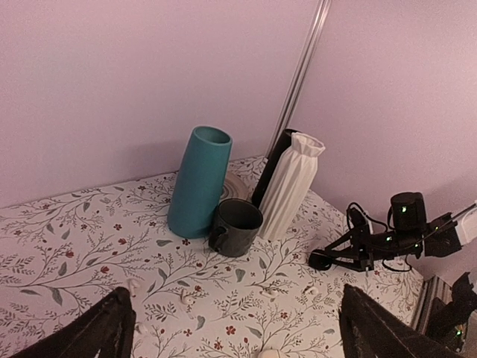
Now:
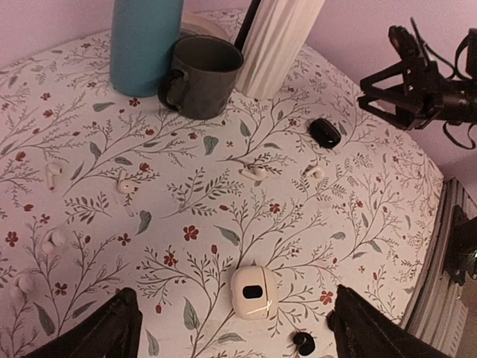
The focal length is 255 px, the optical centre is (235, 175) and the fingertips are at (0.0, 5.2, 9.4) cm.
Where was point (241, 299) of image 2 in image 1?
out of view
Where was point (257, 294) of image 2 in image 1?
out of view
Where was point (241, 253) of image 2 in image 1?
[263, 342]
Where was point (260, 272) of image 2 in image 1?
[276, 354]
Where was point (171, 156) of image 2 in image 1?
[215, 282]
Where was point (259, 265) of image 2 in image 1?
[275, 349]
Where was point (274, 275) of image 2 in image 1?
[285, 356]
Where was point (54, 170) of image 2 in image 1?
[135, 284]
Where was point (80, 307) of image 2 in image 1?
out of view
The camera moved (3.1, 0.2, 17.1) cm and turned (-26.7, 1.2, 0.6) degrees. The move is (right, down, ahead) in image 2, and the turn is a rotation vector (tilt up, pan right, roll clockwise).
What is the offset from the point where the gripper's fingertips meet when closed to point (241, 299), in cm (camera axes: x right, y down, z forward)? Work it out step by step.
Same point in image 1: out of view, so can't triangulate
Depth by eye ≈ 21.2 cm
Right of the camera ≈ 0.5 cm
Down from the camera ≈ 11.2 cm
From the fingertips = (right, down, depth) − fingertips = (0.5, 11.2, 21.2) − (0.0, 5.2, 9.4) = (0.5, 6.0, 11.8) cm
Would closing now pinch that exact spot? no
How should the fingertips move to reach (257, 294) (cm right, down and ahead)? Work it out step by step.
Same point in image 1: out of view, so can't triangulate
Depth by eye ≈ 21.5 cm
Right of the camera ≈ 2.0 cm
Down from the camera ≈ 10.8 cm
From the fingertips = (right, down, depth) − fingertips = (2.0, 10.8, 21.5) − (0.0, 5.2, 9.4) = (2.0, 5.6, 12.1) cm
Would closing now pinch that exact spot? no
